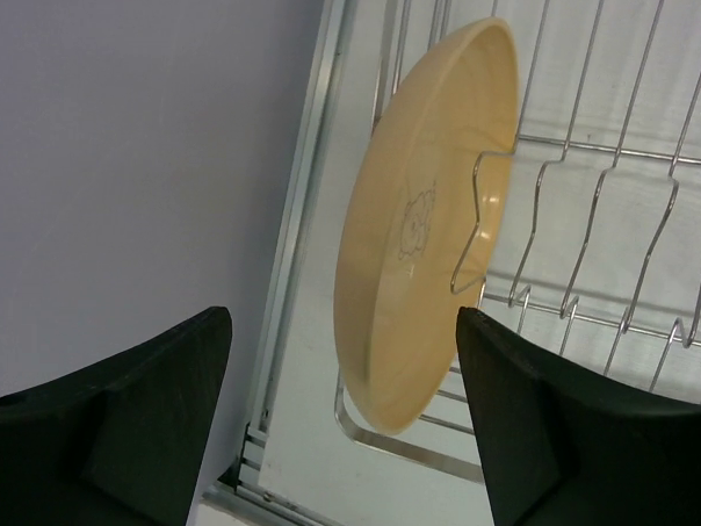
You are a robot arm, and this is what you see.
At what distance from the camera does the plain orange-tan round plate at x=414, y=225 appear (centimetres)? Approx. 22.0 centimetres.
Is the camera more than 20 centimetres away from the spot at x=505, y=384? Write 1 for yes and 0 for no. 0
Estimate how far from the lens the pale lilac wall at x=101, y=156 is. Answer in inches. Approx. 8.6 inches.
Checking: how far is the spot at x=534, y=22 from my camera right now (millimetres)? Approx. 287 millimetres.
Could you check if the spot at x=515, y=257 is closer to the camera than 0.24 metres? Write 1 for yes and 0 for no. 0
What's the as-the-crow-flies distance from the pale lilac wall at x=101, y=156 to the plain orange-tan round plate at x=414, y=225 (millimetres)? Approx. 154 millimetres.
